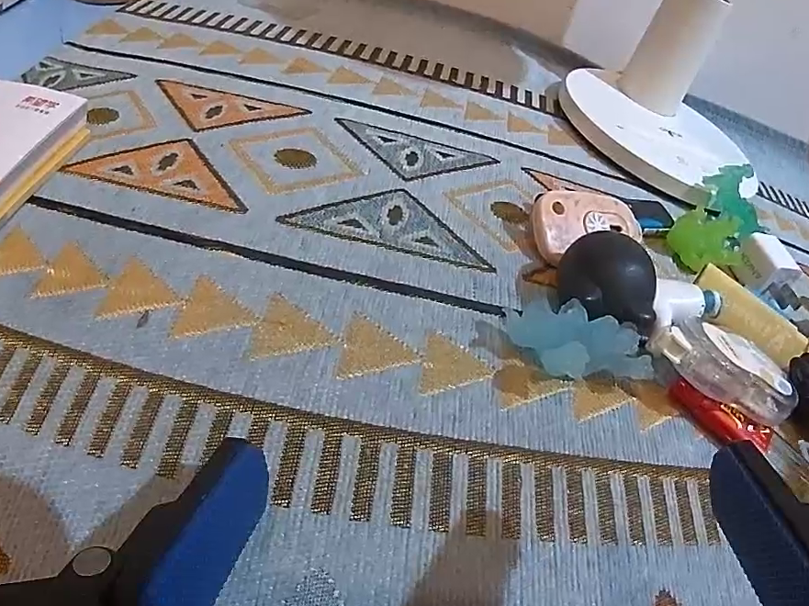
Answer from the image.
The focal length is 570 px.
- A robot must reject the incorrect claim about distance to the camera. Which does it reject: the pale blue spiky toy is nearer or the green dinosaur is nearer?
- The green dinosaur is nearer.
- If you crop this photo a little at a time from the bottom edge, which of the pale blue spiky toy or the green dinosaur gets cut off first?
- The pale blue spiky toy.
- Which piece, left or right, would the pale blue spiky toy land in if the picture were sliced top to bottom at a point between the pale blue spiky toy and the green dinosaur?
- Left.
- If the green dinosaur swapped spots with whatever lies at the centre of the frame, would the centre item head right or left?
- Right.
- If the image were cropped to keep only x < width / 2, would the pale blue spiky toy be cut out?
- Yes.
